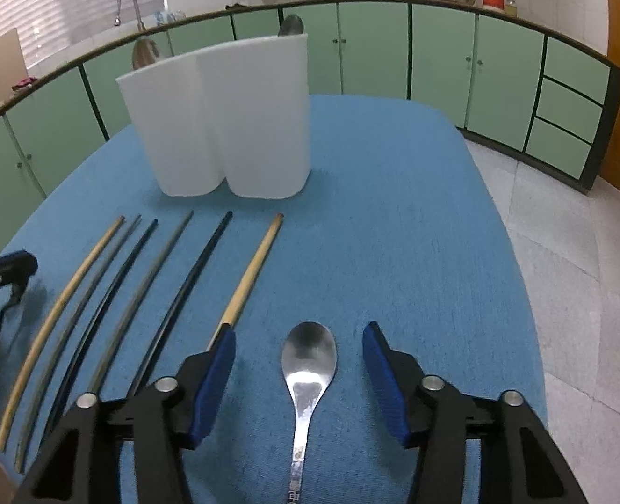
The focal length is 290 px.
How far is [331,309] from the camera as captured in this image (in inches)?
6.03

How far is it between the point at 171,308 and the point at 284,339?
7.2 centimetres

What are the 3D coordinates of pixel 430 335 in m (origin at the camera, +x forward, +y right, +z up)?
(0.137, 0.063, -0.043)

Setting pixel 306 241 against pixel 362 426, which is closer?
pixel 362 426

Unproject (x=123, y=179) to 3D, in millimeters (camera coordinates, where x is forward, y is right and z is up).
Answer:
(292, -229, 90)

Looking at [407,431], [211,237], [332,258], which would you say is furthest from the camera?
[211,237]

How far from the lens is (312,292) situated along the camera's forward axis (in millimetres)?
162

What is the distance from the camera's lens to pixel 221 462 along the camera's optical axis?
9.9cm

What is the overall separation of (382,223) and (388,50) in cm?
166.5

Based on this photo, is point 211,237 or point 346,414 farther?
point 211,237

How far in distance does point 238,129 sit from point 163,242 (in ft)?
0.34

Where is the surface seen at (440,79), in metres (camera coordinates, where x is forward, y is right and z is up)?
(1.259, 0.726, 0.949)

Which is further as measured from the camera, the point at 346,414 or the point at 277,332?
the point at 277,332

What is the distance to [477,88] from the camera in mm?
1149

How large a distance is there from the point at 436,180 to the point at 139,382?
10.44 inches

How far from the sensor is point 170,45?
1.10 meters

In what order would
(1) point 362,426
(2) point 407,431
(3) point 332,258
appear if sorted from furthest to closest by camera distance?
1. (3) point 332,258
2. (1) point 362,426
3. (2) point 407,431

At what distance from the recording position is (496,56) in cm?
95.4

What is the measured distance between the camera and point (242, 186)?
0.22 metres

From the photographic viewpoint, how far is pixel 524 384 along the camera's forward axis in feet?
0.35

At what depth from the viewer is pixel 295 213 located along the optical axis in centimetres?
21.2

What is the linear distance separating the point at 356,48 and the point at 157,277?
183.0cm

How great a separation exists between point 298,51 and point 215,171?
0.13 metres
